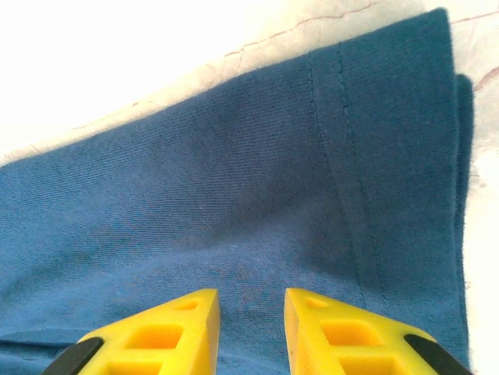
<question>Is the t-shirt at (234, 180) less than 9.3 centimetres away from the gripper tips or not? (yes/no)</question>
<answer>yes</answer>
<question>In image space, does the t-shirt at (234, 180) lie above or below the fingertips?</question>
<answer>above</answer>
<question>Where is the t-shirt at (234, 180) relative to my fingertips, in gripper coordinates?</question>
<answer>left 0.5 centimetres, up 3.6 centimetres, forward 1.2 centimetres</answer>
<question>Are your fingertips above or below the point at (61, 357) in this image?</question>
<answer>above</answer>
